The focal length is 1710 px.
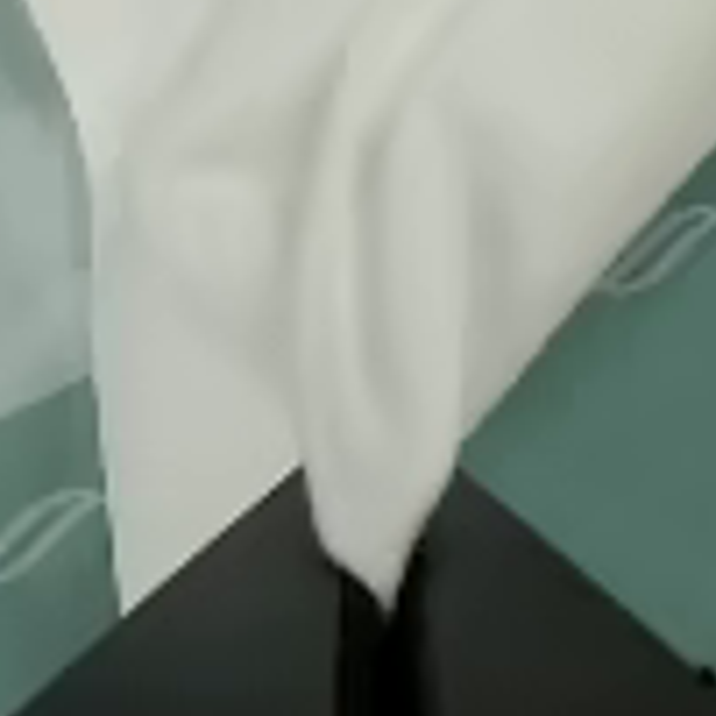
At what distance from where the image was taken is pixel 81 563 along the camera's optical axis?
0.24 m

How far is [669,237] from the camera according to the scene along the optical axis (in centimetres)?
25.5

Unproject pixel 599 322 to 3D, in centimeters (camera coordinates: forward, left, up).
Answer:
(25.5, -3.6, 0.5)

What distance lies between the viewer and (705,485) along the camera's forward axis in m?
0.27

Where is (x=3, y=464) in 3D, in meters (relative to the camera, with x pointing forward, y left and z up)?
(0.237, 0.049, -0.014)

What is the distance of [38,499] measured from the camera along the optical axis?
0.24 m

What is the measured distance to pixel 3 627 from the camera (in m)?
0.24

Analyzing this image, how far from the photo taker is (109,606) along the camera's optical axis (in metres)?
0.24

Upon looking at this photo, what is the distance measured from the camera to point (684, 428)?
0.861 feet

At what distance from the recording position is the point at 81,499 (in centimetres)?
24.1

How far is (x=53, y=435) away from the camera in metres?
0.24
